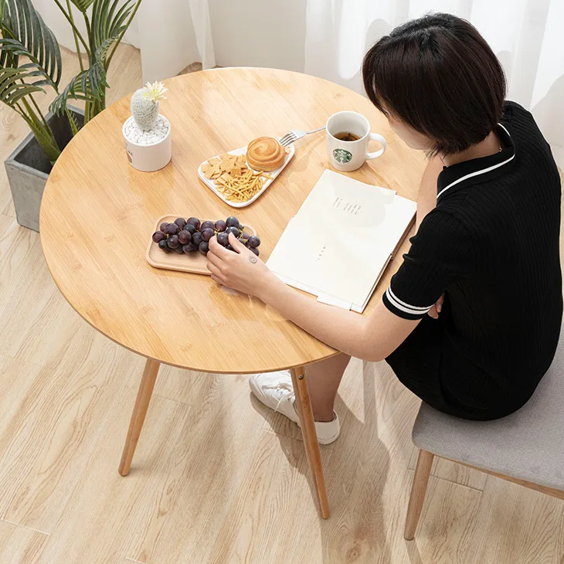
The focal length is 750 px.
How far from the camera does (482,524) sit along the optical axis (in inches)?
74.0

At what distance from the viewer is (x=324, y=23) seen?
2430mm

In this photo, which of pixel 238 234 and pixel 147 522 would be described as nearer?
pixel 238 234

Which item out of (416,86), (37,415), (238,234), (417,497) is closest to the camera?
(416,86)

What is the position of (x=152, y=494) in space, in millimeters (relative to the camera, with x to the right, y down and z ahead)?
(-328, 540, 1895)

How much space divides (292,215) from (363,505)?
828 millimetres

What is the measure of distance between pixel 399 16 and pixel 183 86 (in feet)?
3.15

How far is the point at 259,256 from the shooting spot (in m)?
1.42

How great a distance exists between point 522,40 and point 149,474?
5.50 ft

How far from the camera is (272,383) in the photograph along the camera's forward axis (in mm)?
2006

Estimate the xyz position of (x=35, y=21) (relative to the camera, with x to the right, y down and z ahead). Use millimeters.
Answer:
(-617, -652, 1848)

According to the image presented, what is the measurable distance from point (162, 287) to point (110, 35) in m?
0.84

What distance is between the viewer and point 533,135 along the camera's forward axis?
130 centimetres

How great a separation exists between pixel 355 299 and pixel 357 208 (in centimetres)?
22

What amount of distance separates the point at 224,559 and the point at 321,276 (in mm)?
827

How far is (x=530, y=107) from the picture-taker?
8.06ft

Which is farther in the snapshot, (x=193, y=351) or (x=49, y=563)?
(x=49, y=563)

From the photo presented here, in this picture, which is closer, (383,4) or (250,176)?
(250,176)

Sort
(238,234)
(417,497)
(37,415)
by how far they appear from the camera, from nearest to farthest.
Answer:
(238,234)
(417,497)
(37,415)

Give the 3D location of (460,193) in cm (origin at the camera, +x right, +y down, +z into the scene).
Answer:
(29, -14, 121)

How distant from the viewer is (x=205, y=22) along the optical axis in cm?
259

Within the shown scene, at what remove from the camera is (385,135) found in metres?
1.61

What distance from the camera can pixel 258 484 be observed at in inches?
75.7
